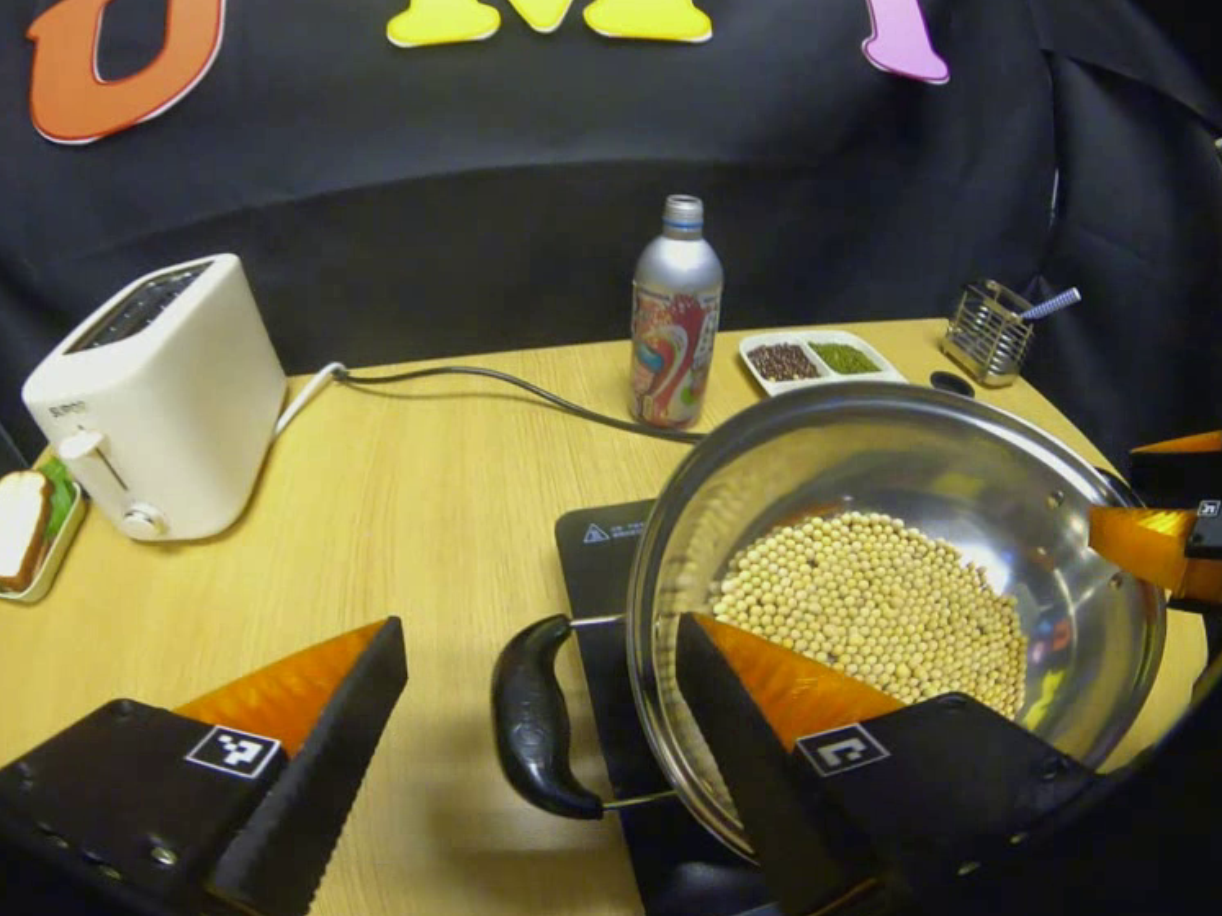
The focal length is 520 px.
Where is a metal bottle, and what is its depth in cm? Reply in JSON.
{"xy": [674, 314], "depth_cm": 30.8}
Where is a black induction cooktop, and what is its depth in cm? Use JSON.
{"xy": [602, 553], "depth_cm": 23.8}
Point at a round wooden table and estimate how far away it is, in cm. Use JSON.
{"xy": [395, 501], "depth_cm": 31.1}
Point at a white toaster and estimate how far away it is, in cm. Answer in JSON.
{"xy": [164, 393], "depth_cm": 22.4}
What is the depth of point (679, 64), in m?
0.44
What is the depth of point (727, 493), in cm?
19.6
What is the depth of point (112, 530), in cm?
27.6
